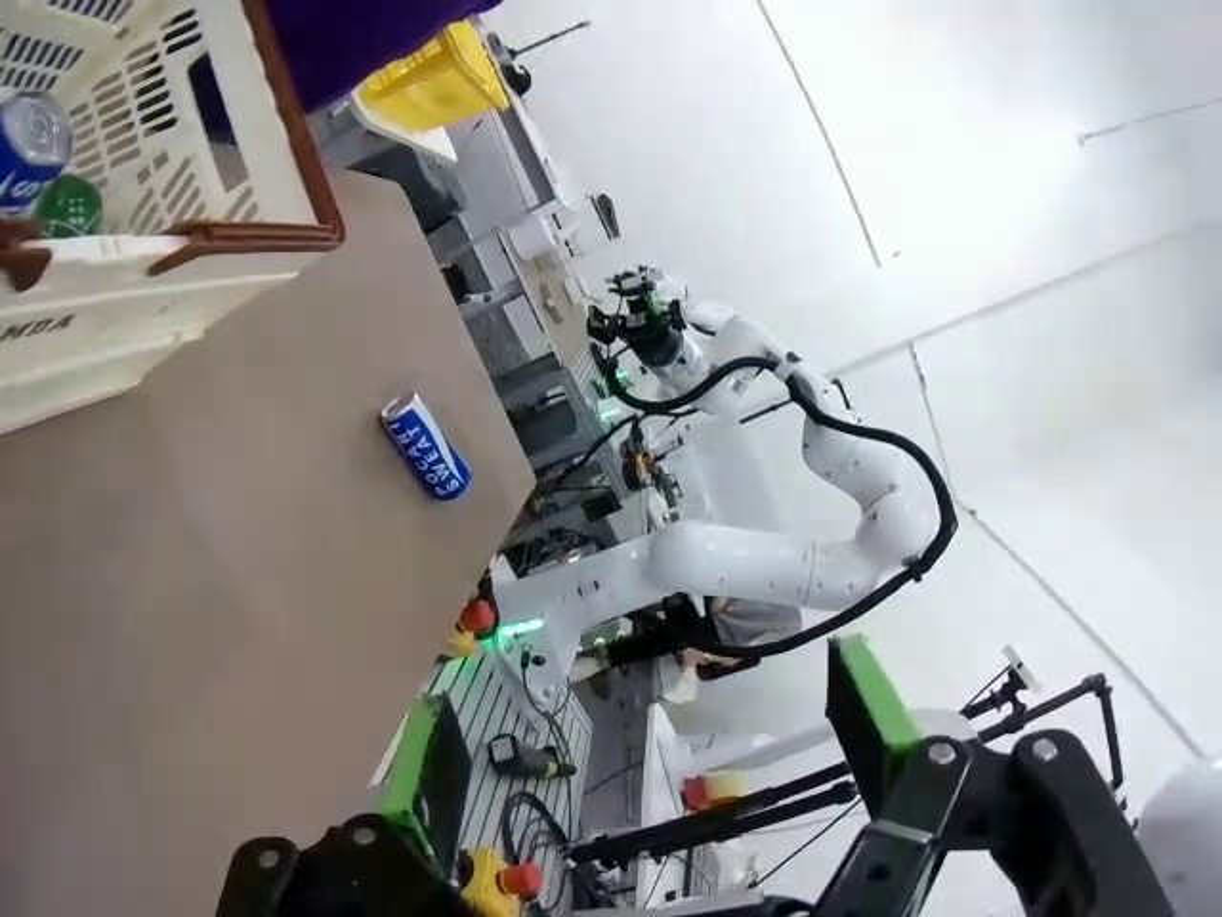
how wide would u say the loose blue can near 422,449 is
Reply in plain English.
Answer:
I'd estimate 5.6 cm.
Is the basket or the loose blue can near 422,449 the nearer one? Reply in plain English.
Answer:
The basket, I think.
